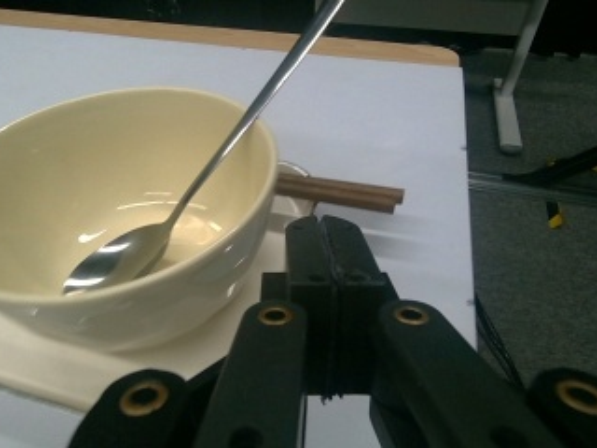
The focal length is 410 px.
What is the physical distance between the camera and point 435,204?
234 mm

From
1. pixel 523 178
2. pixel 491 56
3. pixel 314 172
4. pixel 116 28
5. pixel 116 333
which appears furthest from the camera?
pixel 491 56

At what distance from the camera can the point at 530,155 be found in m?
1.420

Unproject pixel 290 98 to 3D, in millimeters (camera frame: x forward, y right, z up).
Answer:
(323, -7, 101)

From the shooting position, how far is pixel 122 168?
0.648 feet

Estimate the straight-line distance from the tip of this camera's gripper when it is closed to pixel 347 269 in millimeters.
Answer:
31

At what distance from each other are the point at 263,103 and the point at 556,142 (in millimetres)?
1632

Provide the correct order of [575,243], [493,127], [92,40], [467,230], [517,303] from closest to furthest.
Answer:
[467,230], [92,40], [517,303], [575,243], [493,127]

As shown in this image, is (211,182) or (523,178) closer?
(211,182)

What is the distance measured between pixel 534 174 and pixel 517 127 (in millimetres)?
269

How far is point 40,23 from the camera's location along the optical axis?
0.496m

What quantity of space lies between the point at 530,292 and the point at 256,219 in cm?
107.5

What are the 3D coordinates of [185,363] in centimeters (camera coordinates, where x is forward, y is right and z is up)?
(16.4, -4.7, -5.7)

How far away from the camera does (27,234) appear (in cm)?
16.8

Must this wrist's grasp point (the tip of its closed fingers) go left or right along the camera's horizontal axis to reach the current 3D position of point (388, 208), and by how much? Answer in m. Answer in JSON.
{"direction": "right", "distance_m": 0.038}

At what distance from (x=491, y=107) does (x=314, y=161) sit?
1635 millimetres

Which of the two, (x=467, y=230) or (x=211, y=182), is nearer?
(x=211, y=182)

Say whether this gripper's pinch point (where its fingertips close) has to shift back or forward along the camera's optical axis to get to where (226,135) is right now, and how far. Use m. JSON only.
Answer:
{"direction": "forward", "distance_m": 0.070}

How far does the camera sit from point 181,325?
141mm

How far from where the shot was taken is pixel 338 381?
81 millimetres

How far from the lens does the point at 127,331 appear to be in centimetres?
12.6

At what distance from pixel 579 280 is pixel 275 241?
3.637ft

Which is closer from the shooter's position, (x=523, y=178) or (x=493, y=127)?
(x=523, y=178)

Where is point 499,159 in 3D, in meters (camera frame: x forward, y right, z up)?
(1.399, 0.681, 0.219)

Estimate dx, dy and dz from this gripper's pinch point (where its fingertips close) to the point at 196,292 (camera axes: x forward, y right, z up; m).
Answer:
(0.014, -0.037, -0.013)

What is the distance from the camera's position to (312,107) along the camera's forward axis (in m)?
0.312

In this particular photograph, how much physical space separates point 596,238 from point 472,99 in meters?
0.773
